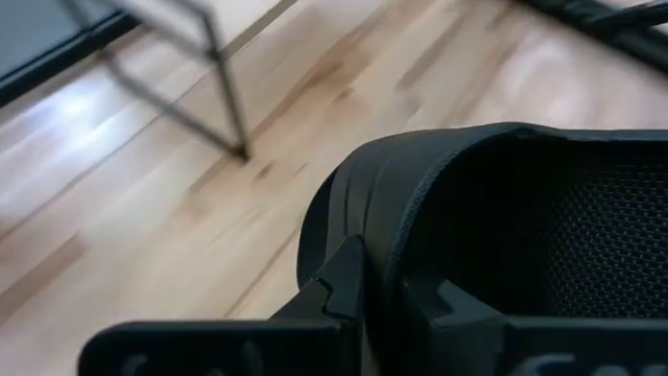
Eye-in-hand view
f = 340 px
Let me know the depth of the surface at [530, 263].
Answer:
About 13.8 cm.
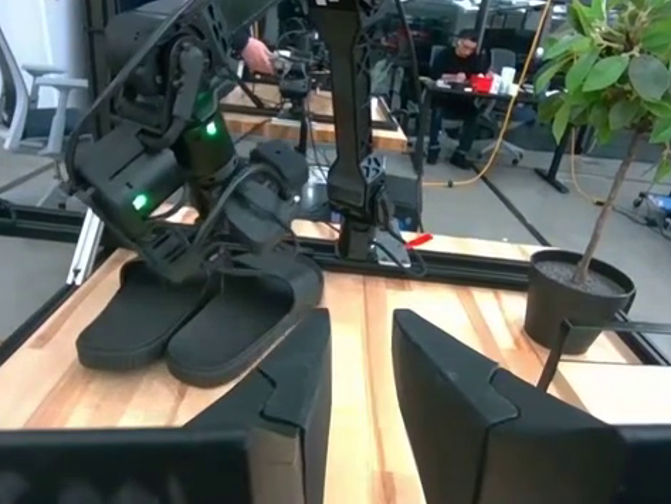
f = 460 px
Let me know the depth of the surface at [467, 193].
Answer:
About 400.9 cm.
